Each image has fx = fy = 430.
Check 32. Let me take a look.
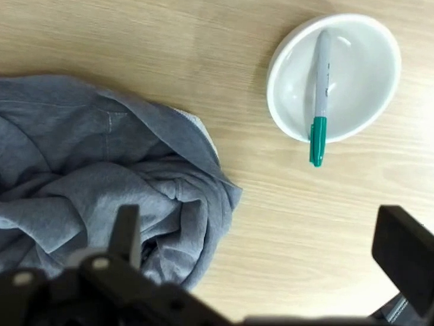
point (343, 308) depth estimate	72 centimeters
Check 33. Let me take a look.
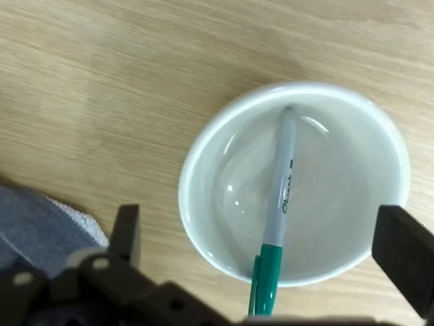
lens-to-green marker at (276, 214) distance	26 centimeters
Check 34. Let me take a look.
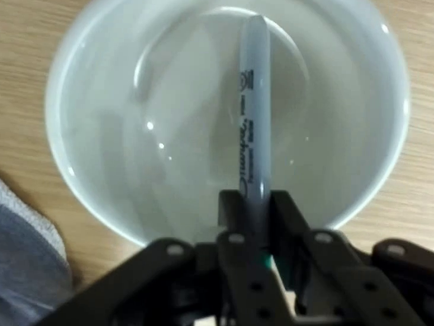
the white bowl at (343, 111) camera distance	18 centimeters
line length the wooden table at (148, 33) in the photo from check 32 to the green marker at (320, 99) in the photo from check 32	18 centimeters
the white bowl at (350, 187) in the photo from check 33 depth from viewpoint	28 centimeters
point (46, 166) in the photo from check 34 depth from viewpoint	24 centimeters
